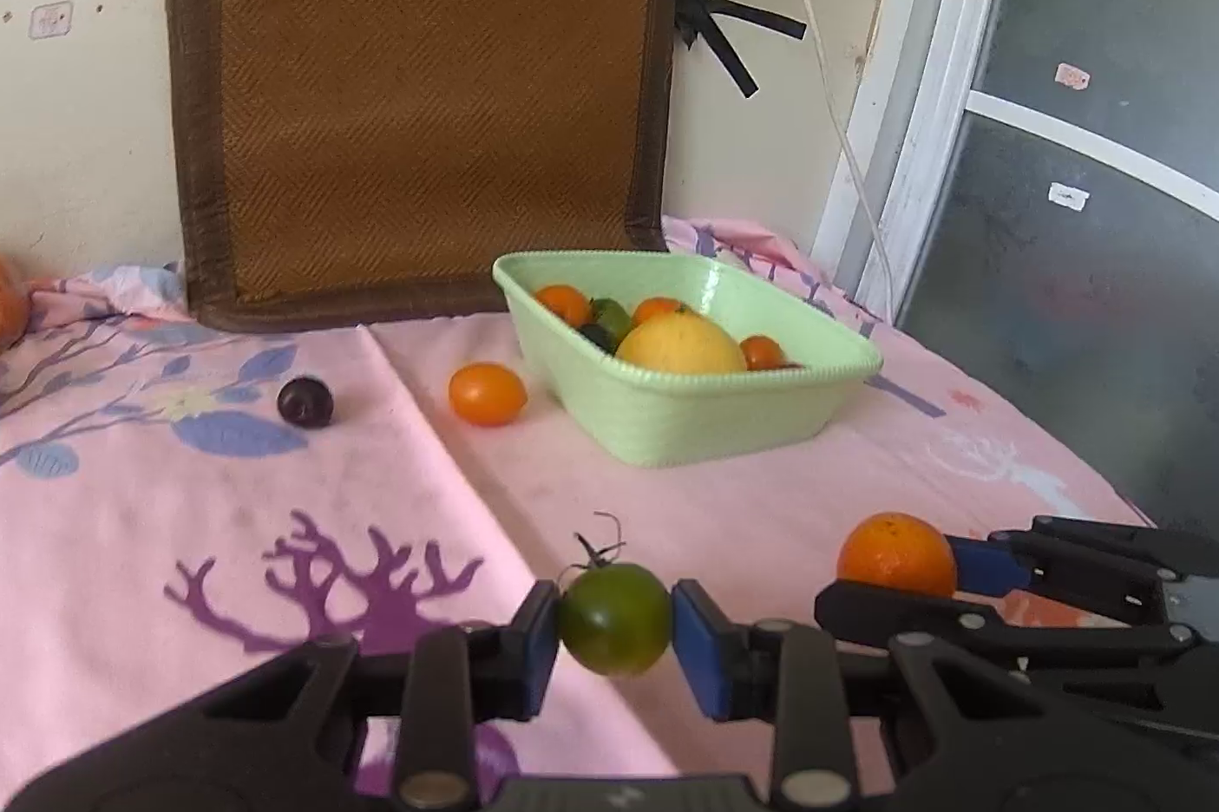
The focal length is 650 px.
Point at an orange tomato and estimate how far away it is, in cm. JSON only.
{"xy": [488, 395], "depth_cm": 28.6}
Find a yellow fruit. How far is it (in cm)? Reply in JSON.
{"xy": [679, 343], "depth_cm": 27.7}
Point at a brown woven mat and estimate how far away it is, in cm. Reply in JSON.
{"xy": [425, 101], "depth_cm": 40.1}
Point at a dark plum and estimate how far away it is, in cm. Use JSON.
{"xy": [305, 402], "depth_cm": 26.0}
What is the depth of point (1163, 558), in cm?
15.6
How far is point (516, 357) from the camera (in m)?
0.36
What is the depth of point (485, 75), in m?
0.41
